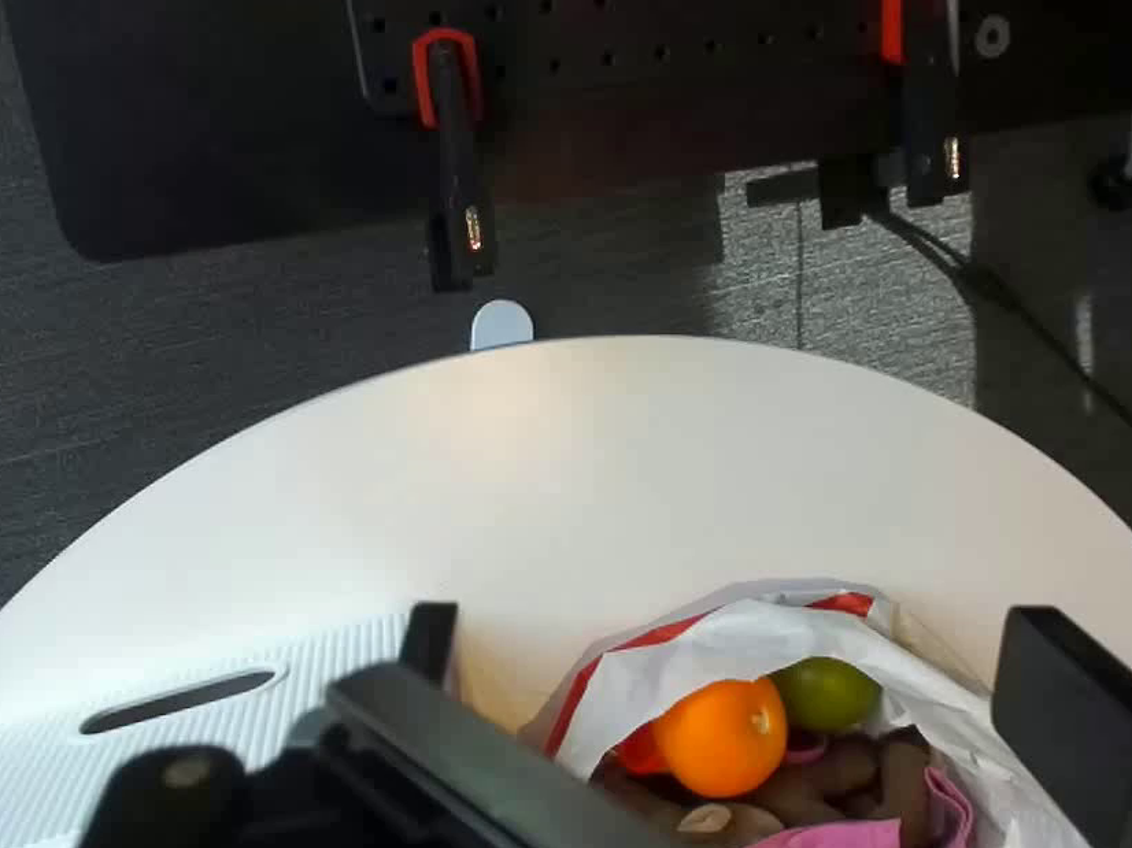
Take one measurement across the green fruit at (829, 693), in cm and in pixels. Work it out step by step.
True size ≈ 4.5 cm
Endpoints: (815, 657), (843, 728)
Size in pixels = √((843 − 815)² + (728 − 657)²) = 76 px
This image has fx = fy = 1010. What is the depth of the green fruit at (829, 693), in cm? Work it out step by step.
Depth = focal length × true size / size in pixels = 1010 × 4.5 / 76 = 59.8 cm
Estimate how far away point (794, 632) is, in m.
0.561
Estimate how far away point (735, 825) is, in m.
0.540
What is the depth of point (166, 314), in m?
1.290
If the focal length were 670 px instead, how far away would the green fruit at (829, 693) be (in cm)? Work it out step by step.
Depth = focal length × true size / size in pixels = 670 × 4.5 / 76 = 39.7 cm
